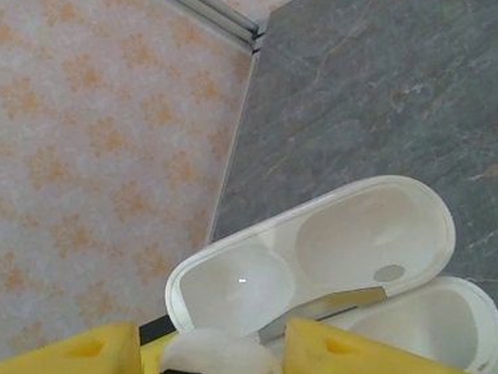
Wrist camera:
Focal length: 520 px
**Question:** From the wrist camera, does the open case near column 421, row 319 show up left or right of the gripper?
**Answer:** right

**Question:** Distance of the open case near column 421, row 319 from the lens, in centimeters? Roughly is fine. Write numbers in words.
**Answer:** nine centimetres

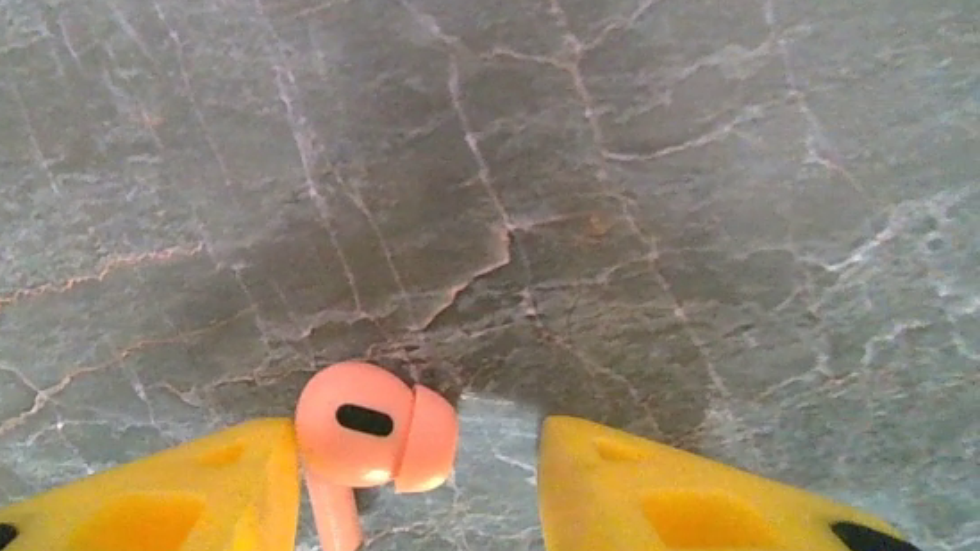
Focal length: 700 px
**Question:** Distance of the pink earbud near column 368, row 430 from the lens, in centimeters? Roughly is fine. Write numbers in words.
**Answer:** nine centimetres

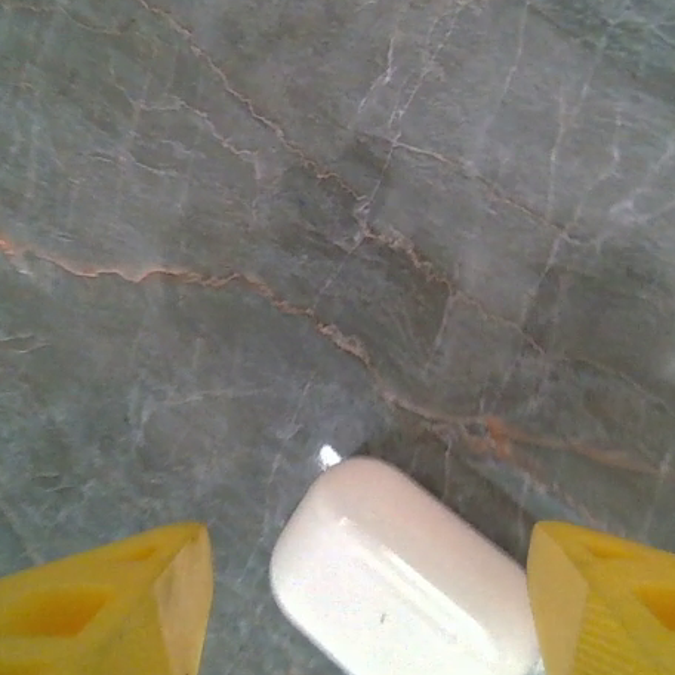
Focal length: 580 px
**Question:** Distance of the white case near column 398, row 588 from the lens, in centimeters? Roughly is fine. Write numbers in words.
**Answer:** twelve centimetres

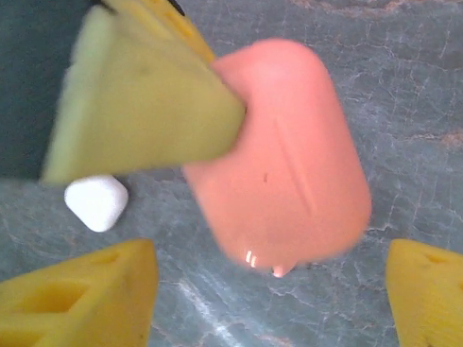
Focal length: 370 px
**Question:** Distance of the closed white case near column 96, row 202 from the lens, in centimeters? Roughly is fine. Write numbers in words.
**Answer:** thirty-one centimetres

